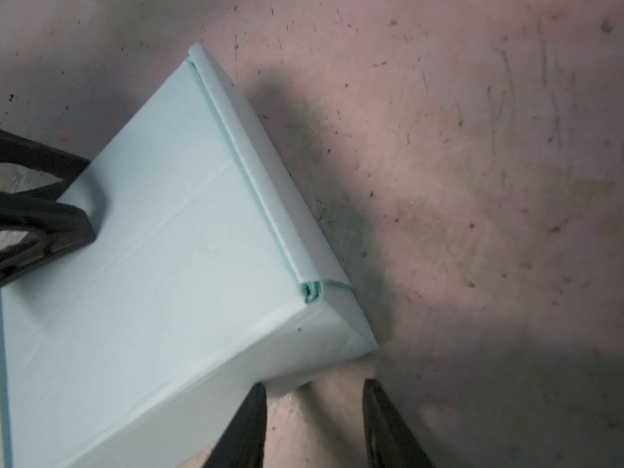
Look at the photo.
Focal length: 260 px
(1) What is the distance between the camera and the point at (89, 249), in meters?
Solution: 0.109 m
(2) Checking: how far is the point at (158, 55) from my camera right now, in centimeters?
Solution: 18.7 cm
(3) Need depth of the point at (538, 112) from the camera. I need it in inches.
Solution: 3.7 in
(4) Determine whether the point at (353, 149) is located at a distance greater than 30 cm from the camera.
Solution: no
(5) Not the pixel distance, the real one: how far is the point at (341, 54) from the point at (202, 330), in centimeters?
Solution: 12.8 cm
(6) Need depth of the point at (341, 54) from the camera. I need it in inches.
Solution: 5.1 in
